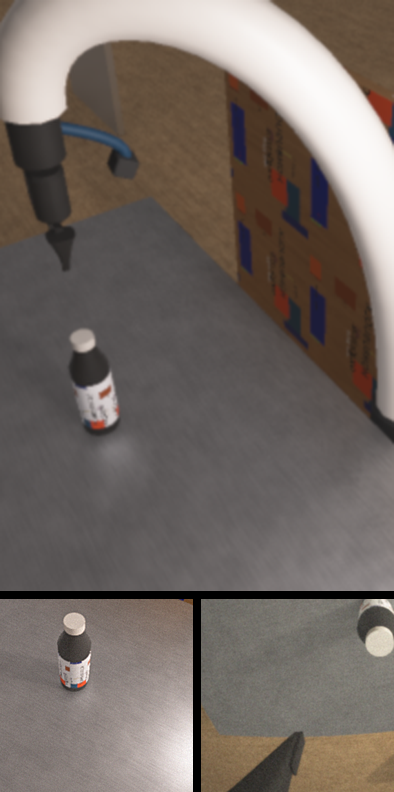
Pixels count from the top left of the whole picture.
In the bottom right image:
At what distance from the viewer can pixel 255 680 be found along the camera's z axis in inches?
19.58

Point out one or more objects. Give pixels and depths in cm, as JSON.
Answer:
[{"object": "bottle", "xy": [379, 621], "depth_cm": 21.6}]

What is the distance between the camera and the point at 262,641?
0.433m

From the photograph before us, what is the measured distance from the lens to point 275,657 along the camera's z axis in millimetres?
446

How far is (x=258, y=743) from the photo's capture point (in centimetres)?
193.5

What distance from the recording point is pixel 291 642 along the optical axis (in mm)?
415

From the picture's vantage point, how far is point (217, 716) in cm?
62.7

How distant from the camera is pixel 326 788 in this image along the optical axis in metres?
2.117
